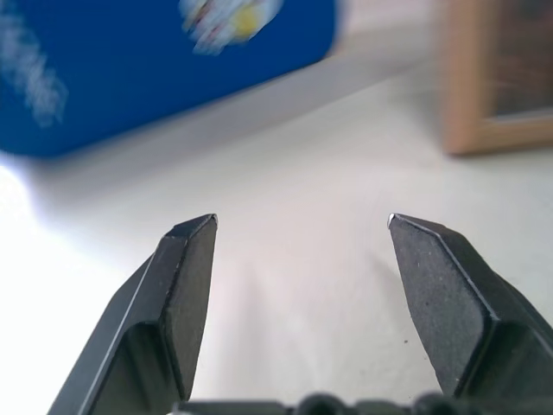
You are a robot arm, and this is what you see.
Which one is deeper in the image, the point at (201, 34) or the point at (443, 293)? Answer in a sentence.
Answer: The point at (201, 34) is more distant.
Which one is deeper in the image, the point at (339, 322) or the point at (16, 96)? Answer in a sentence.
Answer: The point at (16, 96) is more distant.
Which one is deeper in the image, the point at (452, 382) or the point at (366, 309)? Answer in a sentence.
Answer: The point at (366, 309) is more distant.
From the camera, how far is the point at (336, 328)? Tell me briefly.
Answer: Depth: 4.8 inches.
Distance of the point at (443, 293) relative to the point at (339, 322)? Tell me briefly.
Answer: About 2.2 inches.
